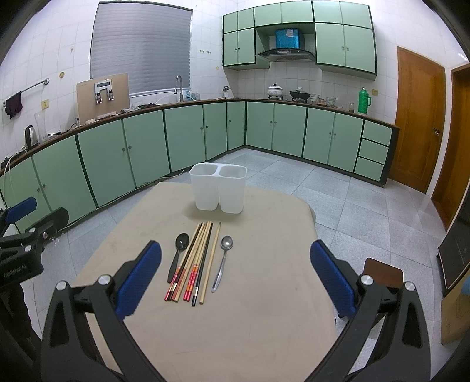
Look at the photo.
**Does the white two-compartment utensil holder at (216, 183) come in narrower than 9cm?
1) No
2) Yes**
1) No

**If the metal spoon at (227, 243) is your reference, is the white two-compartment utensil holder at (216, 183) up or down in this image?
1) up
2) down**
1) up

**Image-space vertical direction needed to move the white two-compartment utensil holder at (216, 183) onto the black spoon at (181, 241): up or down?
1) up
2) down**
2) down

